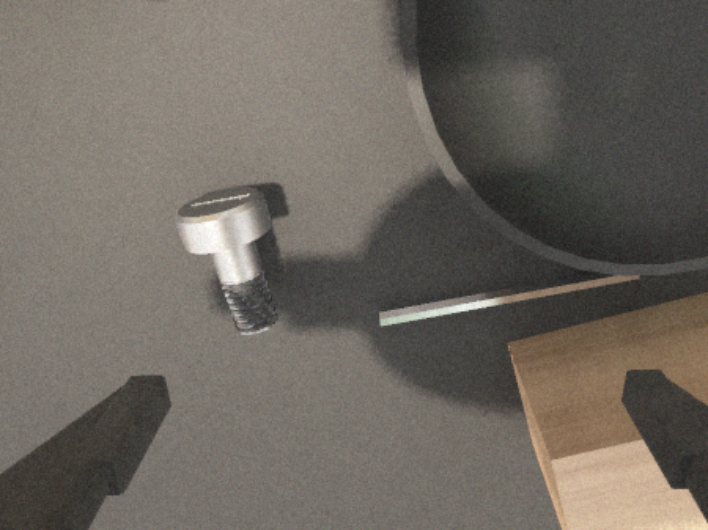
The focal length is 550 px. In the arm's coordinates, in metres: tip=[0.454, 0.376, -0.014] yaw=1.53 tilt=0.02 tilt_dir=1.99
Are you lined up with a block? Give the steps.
Block: pixel (603, 433)
Going straight down, the gripper lands at: (391, 268)
Gap right in the image ~ 0.049 m
Gap up in the image ~ -0.022 m
Image right, in the arm's axes = (cos(yaw), sin(yaw)) = (cos(1.53), sin(1.53)) = (0.041, 0.999)
Image up, in the arm's axes = (-sin(yaw), cos(yaw)) = (-0.999, 0.041)
Move = gap right * image right + gap up * image up = 0.049 * (0.041, 0.999) + (-0.022) * (-0.999, 0.041) = (0.024, 0.048) m
Target = tip + move = (0.454, 0.376) + (0.024, 0.048) = (0.478, 0.424) m
Distance to move = sqrt(0.024**2 + 0.048**2) = 0.054 m
Lined up (within 0.02 m)? 0.054 >= 0.02, so no
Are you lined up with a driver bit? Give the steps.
Driver bit: pixel (501, 298)
Going straight down, the gripper lands at: (391, 268)
Gap right in the image ~ 0.031 m
Gap up in the image ~ -0.008 m
Image right, in the arm's axes = (cos(yaw), sin(yaw)) = (cos(1.53), sin(1.53)) = (0.041, 0.999)
Image up, in the arm's axes = (-sin(yaw), cos(yaw)) = (-0.999, 0.041)
Move = gap right * image right + gap up * image up = 0.031 * (0.041, 0.999) + (-0.008) * (-0.999, 0.041) = (0.009, 0.031) m
Target = tip + move = (0.454, 0.376) + (0.009, 0.031) = (0.463, 0.407) m
Distance to move = sqrt(0.009**2 + 0.031**2) = 0.032 m
Lined up (within 0.02 m)? 0.032 >= 0.02, so no
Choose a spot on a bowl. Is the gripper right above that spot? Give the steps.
Bowl: pixel (611, 85)
Going straight down, the gripper lands at: (391, 268)
Gap right in the image ~ 0.055 m
Gap up in the image ~ 0.052 m
Image right, in the arm's axes = (cos(yaw), sin(yaw)) = (cos(1.53), sin(1.53)) = (0.041, 0.999)
Image up, in the arm's axes = (-sin(yaw), cos(yaw)) = (-0.999, 0.041)
Move = gap right * image right + gap up * image up = 0.055 * (0.041, 0.999) + 0.052 * (-0.999, 0.041) = (-0.050, 0.057) m
Target = tip + move = (0.454, 0.376) + (-0.050, 0.057) = (0.404, 0.433) m
Distance to move = sqrt((-0.050)**2 + 0.057**2) = 0.076 m
Lined up (within 0.02 m)? 0.076 >= 0.02, so no
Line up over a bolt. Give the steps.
Bolt: pixel (238, 260)
Going straight down, the gripper lands at: (391, 268)
Gap right in the image ~ -0.039 m
Gap up in the image ~ 0.011 m
Image right, in the arm's axes = (cos(yaw), sin(yaw)) = (cos(1.53), sin(1.53)) = (0.041, 0.999)
Image up, in the arm's axes = (-sin(yaw), cos(yaw)) = (-0.999, 0.041)
Move = gap right * image right + gap up * image up = -0.039 * (0.041, 0.999) + 0.011 * (-0.999, 0.041) = (-0.013, -0.039) m
Target = tip + move = (0.454, 0.376) + (-0.013, -0.039) = (0.441, 0.337) m
Distance to move = sqrt((-0.013)**2 + (-0.039)**2) = 0.041 m
Lined up already (within 0.02 m)? 0.041 >= 0.02, so no
